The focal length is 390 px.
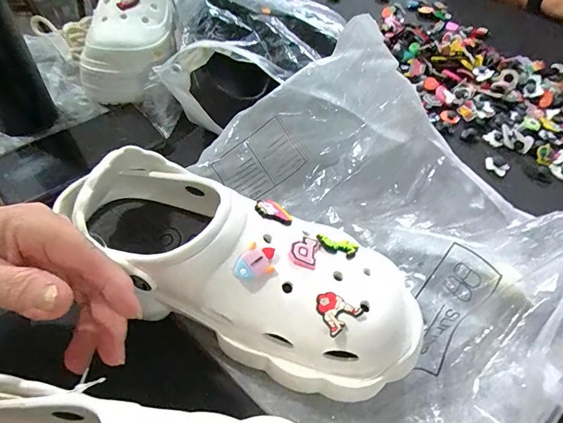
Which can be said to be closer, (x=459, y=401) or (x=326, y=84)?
(x=459, y=401)

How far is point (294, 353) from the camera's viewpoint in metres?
0.244

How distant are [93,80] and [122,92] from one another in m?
0.034

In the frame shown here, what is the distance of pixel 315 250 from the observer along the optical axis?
261 millimetres

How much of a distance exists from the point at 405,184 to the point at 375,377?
209mm

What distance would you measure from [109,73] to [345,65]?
266mm

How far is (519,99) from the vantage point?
514mm

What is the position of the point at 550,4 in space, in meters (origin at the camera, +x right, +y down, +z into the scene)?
(0.463, -0.354, 0.677)

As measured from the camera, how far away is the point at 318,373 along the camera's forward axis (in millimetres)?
246

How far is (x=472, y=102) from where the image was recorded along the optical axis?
1.631ft

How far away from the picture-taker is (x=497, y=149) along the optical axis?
463 millimetres

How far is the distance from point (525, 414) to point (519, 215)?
0.185 metres

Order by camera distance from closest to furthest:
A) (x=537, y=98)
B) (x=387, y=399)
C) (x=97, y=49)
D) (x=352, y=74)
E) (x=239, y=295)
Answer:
1. (x=239, y=295)
2. (x=387, y=399)
3. (x=352, y=74)
4. (x=97, y=49)
5. (x=537, y=98)

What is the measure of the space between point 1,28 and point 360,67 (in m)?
0.314

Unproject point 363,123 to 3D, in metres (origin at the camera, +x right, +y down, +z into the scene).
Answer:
(0.078, -0.084, 0.376)

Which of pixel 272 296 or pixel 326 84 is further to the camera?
pixel 326 84

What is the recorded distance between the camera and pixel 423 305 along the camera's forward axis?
12.50 inches

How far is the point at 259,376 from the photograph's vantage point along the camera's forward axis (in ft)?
0.924

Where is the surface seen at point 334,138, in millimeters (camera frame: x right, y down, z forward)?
(50, -69, 372)

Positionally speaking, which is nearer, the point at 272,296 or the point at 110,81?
the point at 272,296

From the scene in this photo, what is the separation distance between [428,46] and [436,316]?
1.375 ft

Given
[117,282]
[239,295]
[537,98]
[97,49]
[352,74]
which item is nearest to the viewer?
[117,282]

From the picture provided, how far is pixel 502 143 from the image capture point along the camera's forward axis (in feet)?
1.533
